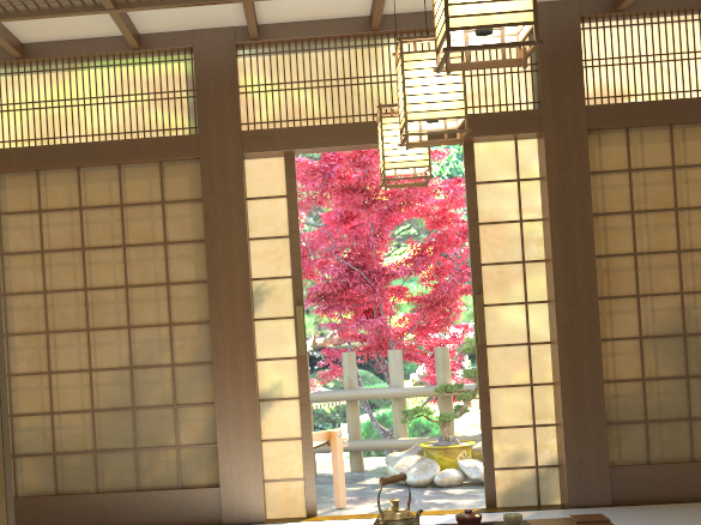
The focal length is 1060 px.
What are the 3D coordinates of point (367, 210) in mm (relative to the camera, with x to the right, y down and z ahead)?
(137, -444, 9215)

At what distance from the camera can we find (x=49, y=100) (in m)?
6.47

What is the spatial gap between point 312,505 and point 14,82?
3.19 metres

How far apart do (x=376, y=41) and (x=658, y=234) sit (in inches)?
80.3

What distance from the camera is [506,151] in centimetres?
666

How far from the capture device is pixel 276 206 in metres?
6.59

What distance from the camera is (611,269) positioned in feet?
21.4

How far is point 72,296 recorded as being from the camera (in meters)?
6.41

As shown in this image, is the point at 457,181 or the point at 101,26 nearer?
the point at 101,26

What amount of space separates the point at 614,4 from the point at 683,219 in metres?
1.34

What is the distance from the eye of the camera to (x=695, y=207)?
656 cm

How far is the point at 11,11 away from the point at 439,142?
286 cm

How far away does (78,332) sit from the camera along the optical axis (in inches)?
252

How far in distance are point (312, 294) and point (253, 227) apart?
311 cm

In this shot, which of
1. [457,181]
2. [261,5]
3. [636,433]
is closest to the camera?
[261,5]

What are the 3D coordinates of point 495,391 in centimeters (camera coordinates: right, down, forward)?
(88, 79, 657)

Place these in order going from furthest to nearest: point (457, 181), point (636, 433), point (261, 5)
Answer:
1. point (457, 181)
2. point (636, 433)
3. point (261, 5)

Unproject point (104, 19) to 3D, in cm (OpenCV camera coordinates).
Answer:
(-141, -140, 608)

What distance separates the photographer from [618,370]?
6496 millimetres

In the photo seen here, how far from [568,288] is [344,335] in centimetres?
352

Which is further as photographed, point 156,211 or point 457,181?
point 457,181

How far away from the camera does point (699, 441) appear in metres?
6.49
